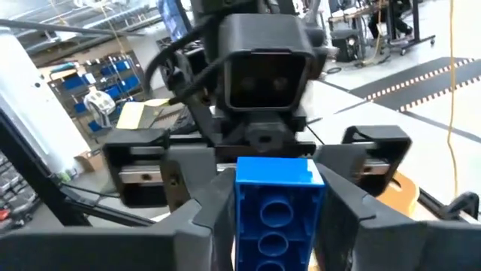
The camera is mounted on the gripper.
- the blue block at pixel column 279, row 183 lateral position vs fingertips: Right: 2 millimeters.
